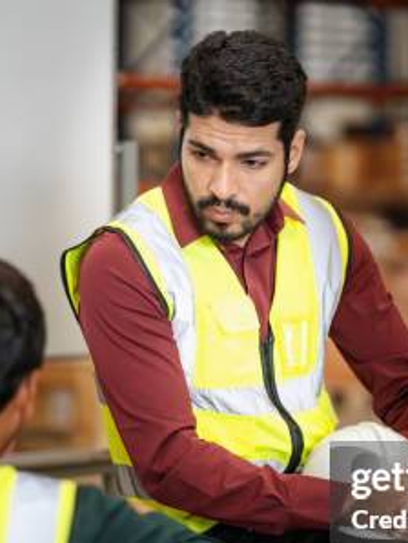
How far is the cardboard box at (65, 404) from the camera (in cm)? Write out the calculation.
Endpoints: (60, 357), (59, 450)
Physical size ≈ 27.7 cm
Size in the image = sqrt((60 - 59)^2 + (450 - 357)^2) = 93 px
Focal length ≈ 1620 px
Distance from the camera = focal length * physical size / size in the image = 1620 * 27.7 / 93 = 482.5 cm
